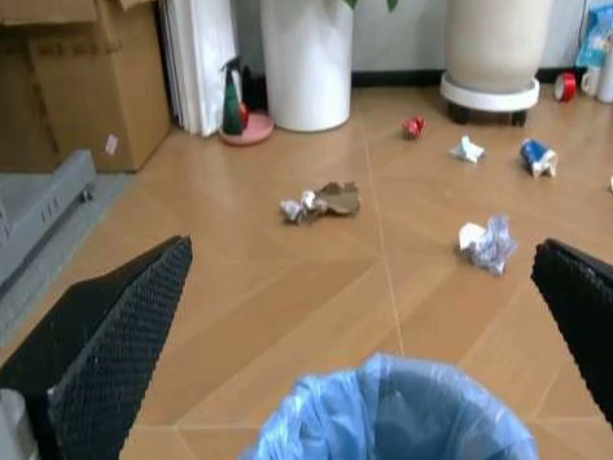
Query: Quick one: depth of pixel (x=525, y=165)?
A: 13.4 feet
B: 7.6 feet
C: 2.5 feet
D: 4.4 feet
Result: D
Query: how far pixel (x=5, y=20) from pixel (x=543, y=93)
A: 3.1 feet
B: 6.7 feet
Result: B
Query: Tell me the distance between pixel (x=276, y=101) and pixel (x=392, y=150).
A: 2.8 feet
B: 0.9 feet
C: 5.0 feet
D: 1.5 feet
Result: D
